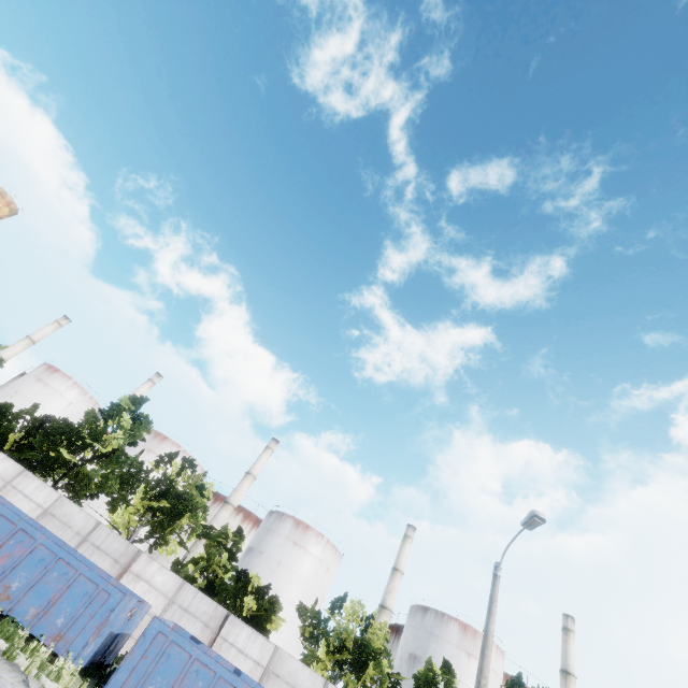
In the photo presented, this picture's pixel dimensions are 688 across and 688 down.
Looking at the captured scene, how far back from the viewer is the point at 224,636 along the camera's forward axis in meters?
17.0

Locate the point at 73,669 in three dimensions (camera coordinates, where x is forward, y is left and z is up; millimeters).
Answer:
(10766, 8461, -10177)

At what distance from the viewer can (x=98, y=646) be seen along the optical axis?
39.5 feet

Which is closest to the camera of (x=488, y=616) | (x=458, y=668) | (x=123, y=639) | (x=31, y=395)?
(x=488, y=616)

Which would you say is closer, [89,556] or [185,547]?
[89,556]

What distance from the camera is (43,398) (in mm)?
52688

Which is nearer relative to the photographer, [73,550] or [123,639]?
[123,639]

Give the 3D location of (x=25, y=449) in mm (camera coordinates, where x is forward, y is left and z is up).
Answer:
(24062, 22295, -7407)

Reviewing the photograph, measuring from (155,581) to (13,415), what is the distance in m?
18.0

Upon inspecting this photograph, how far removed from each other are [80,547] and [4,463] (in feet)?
23.7

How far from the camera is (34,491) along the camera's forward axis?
64.0 ft

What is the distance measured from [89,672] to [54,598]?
280cm

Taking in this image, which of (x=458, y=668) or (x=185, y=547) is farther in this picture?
(x=458, y=668)

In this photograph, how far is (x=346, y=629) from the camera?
18.8 metres

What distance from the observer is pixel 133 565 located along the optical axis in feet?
59.8

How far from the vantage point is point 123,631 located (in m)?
13.6

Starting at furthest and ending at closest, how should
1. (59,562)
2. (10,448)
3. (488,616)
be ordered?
1. (10,448)
2. (59,562)
3. (488,616)

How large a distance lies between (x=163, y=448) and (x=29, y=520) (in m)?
37.2

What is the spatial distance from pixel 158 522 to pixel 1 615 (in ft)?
38.4

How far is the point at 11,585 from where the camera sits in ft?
38.6

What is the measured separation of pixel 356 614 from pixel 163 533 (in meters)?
13.3

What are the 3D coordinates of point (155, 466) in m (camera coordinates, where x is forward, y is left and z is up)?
(25.39, 13.93, -9.01)

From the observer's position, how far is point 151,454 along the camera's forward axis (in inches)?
1973
